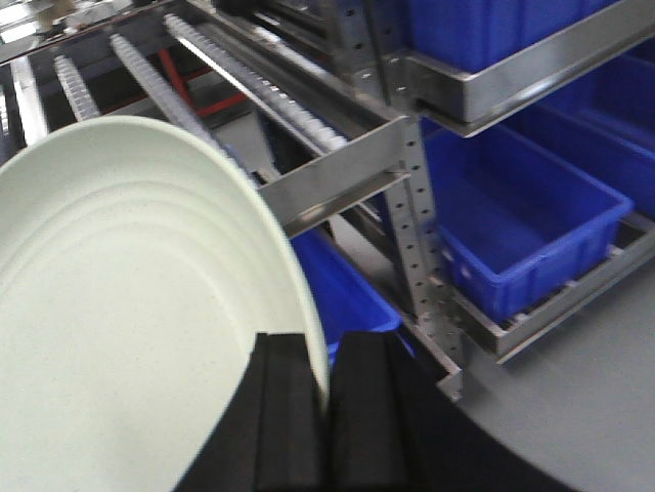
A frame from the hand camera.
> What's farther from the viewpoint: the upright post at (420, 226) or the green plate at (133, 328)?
The upright post.
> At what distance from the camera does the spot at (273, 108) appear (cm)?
87.4 cm.
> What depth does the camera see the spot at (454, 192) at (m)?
1.587 m.
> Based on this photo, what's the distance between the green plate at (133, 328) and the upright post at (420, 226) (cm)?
80.8 cm.
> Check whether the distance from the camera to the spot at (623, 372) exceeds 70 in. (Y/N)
N.
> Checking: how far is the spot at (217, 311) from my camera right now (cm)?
17.8 cm.
